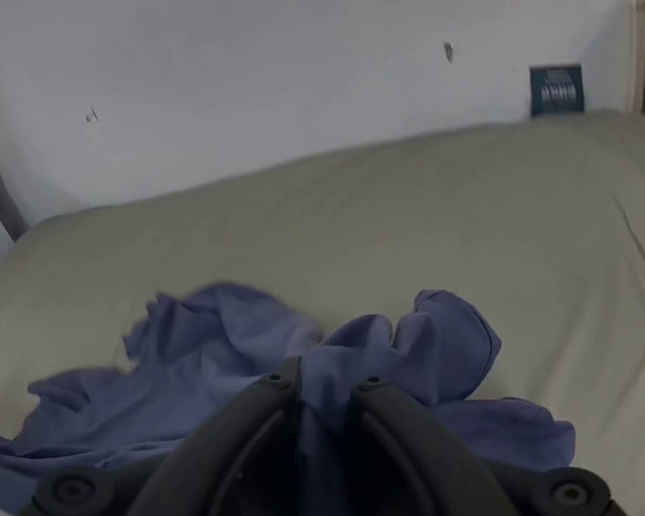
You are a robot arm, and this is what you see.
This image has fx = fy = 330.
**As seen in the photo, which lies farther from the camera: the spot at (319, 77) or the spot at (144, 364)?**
the spot at (319, 77)

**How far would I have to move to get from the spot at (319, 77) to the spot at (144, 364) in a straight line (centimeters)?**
67.8 cm

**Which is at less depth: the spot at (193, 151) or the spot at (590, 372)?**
the spot at (590, 372)

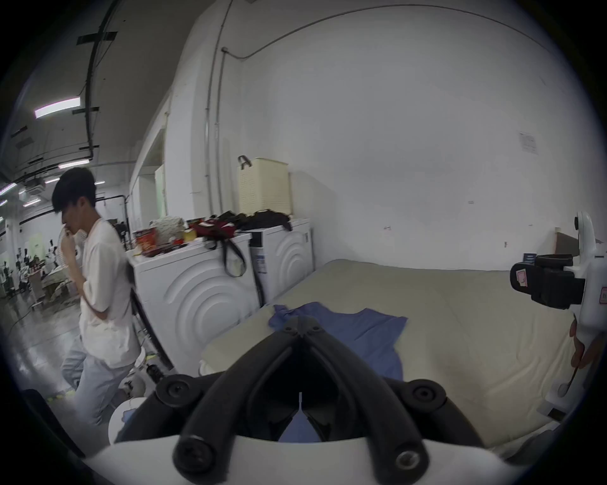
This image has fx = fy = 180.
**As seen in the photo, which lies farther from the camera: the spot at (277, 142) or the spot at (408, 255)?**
the spot at (277, 142)

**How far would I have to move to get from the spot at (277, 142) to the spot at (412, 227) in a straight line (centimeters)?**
140.7 cm

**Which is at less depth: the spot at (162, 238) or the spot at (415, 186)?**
the spot at (162, 238)

